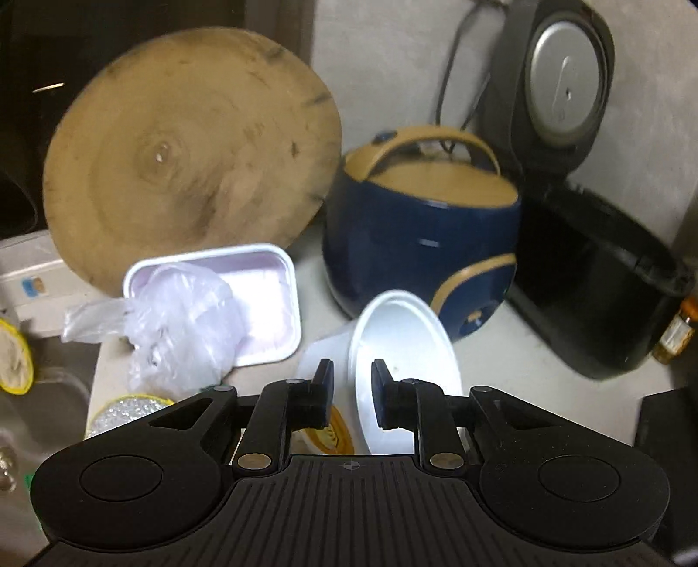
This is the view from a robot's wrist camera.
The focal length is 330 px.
[request] For this image, determine the depth of pixel (357, 34).
[reply] 33 cm or so.
[request] camera distance: pixel (512, 162) less than pixel (440, 16)? (Y/N)
[reply] N
[request] Estimate the distance from the camera to pixel (276, 27).
[reply] 35 cm, roughly.
[request] At what distance from the camera does pixel (397, 142) appear?
[reply] The depth is 27 cm.
[request] Tell which is farther away: pixel (95, 313) or pixel (425, 82).
[reply] Pixel (425, 82), by depth.
[request] Find the distance between pixel (440, 16) and pixel (512, 162).
[reply] About 25 cm.
[request] Distance between pixel (276, 27) and pixel (397, 142) please
[reply] Close to 29 cm.
